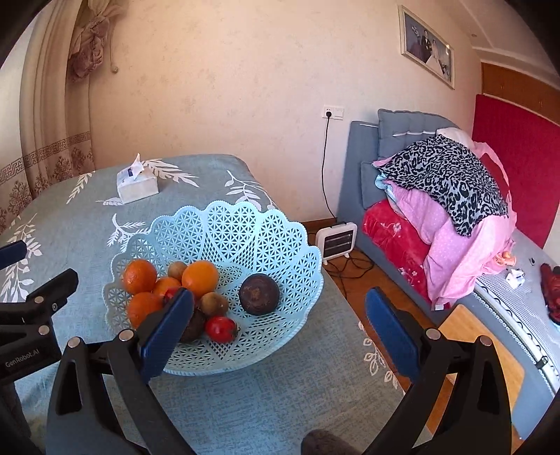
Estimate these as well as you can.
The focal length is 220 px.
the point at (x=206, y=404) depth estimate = 0.117 m
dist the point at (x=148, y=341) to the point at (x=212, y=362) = 0.094 m
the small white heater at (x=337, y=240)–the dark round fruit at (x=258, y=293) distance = 1.224 m
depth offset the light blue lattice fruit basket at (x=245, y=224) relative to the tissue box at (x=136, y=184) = -0.110 m
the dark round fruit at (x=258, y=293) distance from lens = 0.193 m
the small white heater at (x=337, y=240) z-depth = 1.349 m
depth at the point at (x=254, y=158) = 1.266 m
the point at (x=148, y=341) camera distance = 0.062 m
